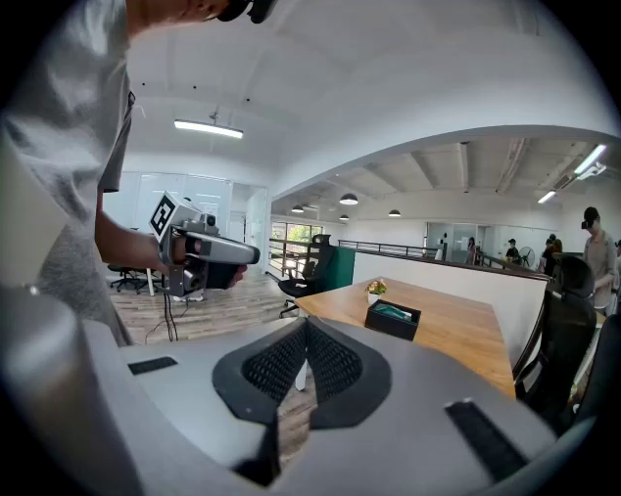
Q1. distance the spot at pixel (x=188, y=153) and the spot at pixel (x=250, y=118)
Use m.
A1. Best guess: 1.61 meters.

Q2. distance the spot at pixel (x=237, y=136) and the spot at pixel (x=365, y=135)
Use m.
A2. Best guess: 2.10 meters.

Q3. distance the spot at pixel (x=312, y=139) and the spot at pixel (x=443, y=240)
Use m.
A3. Best guess: 6.04 meters.

Q4. Of the spot at pixel (x=443, y=240) and the spot at pixel (x=250, y=118), which sits deeper in the scene?
A4. The spot at pixel (x=443, y=240), I'd say.

Q5. what depth is the spot at pixel (x=237, y=136) at
Use m.
A5. Around 2.04 meters.

Q6. quick check: the spot at pixel (x=365, y=135) or the spot at pixel (x=312, y=139) closer to cam?
A6. The spot at pixel (x=365, y=135) is closest.

Q7. Ranking the spot at pixel (x=188, y=153) and the spot at pixel (x=316, y=282) by distance from the camera, which comes out farther?
A7. Looks like the spot at pixel (x=188, y=153).

